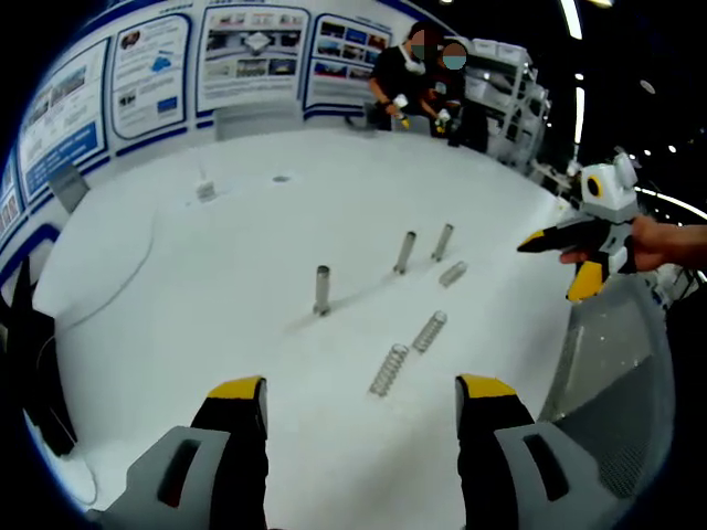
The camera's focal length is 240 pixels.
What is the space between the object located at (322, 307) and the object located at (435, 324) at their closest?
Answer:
About 88 millimetres.
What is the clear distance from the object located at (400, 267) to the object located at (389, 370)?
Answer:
About 109 millimetres.
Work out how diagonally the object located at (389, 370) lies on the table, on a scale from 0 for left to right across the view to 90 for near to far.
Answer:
About 61°.
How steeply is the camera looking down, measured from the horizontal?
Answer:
About 41°.
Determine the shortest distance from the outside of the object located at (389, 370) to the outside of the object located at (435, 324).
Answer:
About 10 millimetres.
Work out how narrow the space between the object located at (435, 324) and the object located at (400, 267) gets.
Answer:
About 73 millimetres.
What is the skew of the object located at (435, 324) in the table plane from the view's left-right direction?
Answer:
About 48°.
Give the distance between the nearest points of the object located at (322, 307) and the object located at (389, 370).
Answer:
About 70 millimetres.
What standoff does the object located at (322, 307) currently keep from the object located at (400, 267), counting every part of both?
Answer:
About 105 millimetres.
